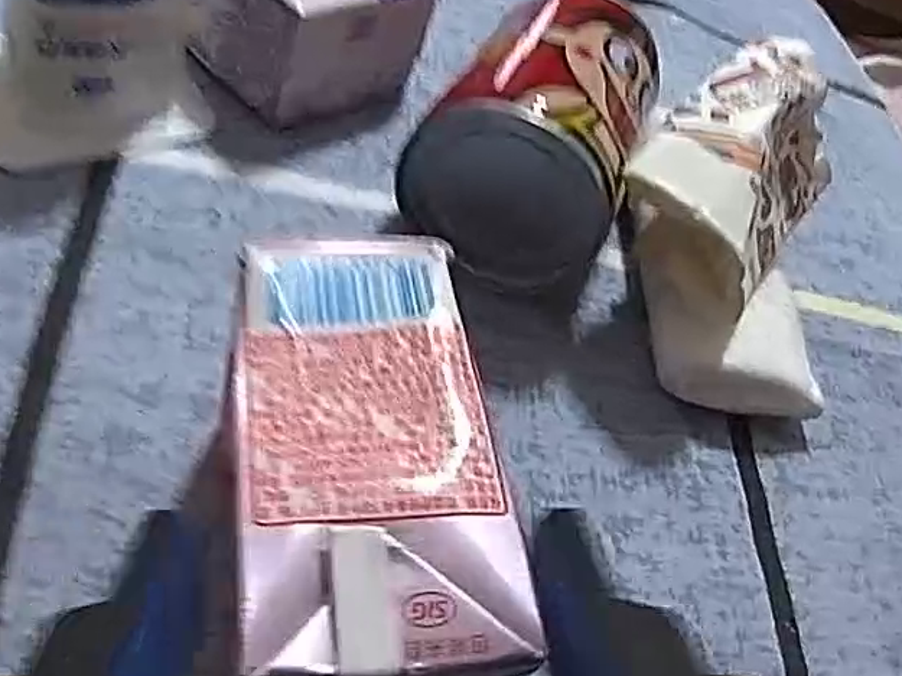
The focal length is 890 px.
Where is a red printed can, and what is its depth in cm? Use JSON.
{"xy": [546, 142], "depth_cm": 18.2}
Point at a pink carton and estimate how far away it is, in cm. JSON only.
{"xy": [365, 517], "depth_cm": 10.7}
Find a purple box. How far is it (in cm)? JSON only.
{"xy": [308, 5], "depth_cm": 20.7}
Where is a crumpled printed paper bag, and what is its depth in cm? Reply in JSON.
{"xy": [741, 214], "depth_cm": 18.2}
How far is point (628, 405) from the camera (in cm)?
20.1
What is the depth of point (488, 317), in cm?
20.7
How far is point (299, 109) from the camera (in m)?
0.229
